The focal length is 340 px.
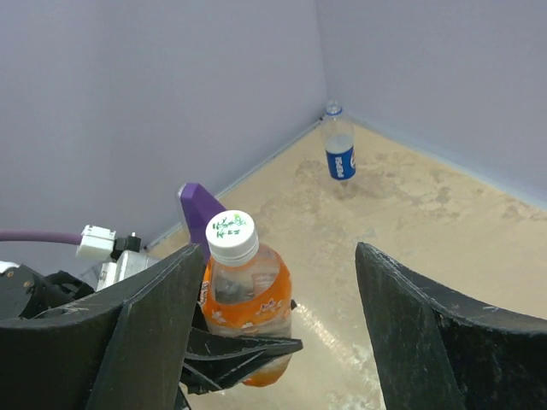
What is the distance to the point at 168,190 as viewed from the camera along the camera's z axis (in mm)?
825

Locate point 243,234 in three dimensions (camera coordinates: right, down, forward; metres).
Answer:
(-0.022, 0.014, 0.198)

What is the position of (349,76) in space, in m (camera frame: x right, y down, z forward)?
(0.180, -0.351, 0.878)

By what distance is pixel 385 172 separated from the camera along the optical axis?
0.778m

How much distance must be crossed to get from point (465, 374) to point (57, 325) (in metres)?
0.075

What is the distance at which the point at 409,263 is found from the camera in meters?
0.622

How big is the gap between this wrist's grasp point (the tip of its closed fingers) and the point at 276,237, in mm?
588

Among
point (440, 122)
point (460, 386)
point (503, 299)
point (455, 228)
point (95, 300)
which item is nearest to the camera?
point (460, 386)

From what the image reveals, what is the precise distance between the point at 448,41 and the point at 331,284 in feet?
1.641

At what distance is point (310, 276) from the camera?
0.655 m

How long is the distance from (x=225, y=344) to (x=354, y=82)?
2.621 ft

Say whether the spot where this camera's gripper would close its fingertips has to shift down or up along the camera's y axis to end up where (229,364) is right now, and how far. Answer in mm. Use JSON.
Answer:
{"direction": "down", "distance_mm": 109}

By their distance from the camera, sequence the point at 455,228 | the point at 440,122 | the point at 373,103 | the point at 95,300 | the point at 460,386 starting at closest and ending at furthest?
the point at 460,386, the point at 95,300, the point at 455,228, the point at 440,122, the point at 373,103

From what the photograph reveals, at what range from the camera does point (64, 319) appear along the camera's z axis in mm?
68

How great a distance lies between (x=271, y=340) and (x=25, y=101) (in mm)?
591

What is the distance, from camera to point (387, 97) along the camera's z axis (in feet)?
2.678

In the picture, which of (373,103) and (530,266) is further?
(373,103)

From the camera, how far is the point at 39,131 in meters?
0.597

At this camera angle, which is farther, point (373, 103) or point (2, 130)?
point (373, 103)

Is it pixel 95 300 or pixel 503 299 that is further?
pixel 503 299

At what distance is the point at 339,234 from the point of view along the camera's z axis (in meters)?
0.702

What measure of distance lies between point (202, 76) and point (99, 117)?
0.758 feet

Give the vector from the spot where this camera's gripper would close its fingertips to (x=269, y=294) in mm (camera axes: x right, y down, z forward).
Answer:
(-6, 38, 73)

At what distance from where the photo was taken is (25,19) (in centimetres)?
51.2

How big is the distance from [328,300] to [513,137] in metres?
0.461

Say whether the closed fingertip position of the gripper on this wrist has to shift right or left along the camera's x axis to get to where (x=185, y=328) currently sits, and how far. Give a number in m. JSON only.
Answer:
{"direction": "left", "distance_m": 0.034}

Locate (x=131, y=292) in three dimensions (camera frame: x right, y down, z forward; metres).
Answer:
(-0.040, 0.022, 0.090)
